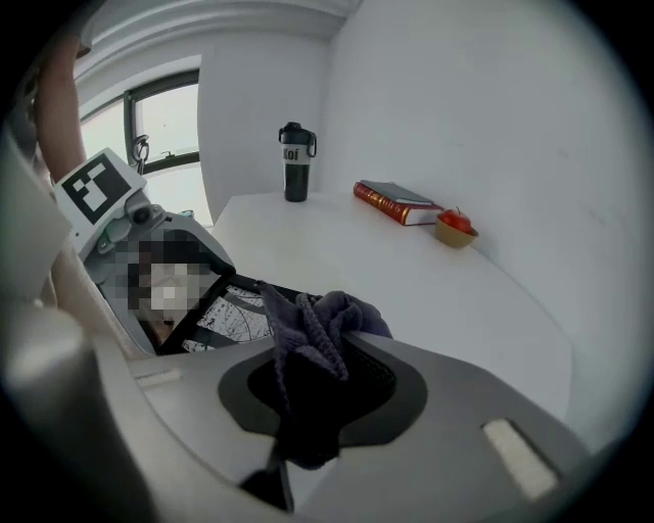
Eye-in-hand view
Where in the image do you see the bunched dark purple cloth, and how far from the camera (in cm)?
<322, 327>, 9.5 cm

